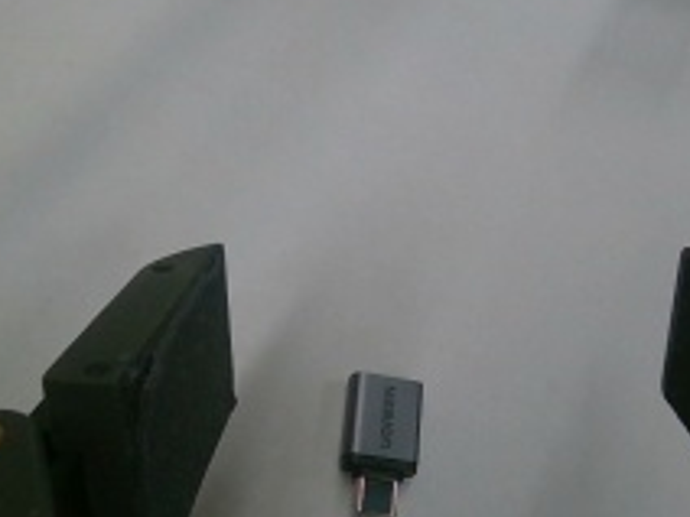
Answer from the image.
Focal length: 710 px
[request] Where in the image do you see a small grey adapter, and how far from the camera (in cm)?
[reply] (x=382, y=443), 13.1 cm
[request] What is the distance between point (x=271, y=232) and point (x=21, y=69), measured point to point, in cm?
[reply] 6.4 cm
